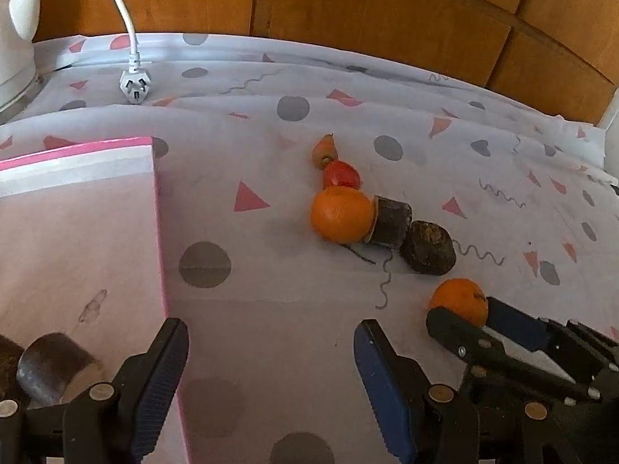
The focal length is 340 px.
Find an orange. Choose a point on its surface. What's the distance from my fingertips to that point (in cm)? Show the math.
Where the fingertips would meet: pixel (268, 322), depth ~ 13.1 cm
Orange: pixel (342, 213), depth ~ 20.9 cm
Forward = object depth - fingertip depth = 20.9 - 13.1 = 7.8 cm
Right of the fingertips ~ 4.5 cm
Down from the fingertips ~ -4.7 cm
Total distance = sqrt(forward**2 + right**2 + down**2) = sqrt(7.8**2 + 4.5**2 + (-4.7)**2) = 10.2 cm
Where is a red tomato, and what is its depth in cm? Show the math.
Position in the image: (339, 173)
Edges: (322, 174), (359, 175)
Span in the image = sqrt((359 - 322)**2 + (175 - 174)**2) = 37 px
Real span ~ 2.8 cm
Depth = focal length * real span / span in the image = 340 * 2.8 / 37 = 25.7 cm
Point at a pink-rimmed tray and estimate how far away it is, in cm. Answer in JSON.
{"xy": [60, 250], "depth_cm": 18.7}
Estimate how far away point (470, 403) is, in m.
0.065
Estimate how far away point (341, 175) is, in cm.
24.6
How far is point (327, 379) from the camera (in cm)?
16.5
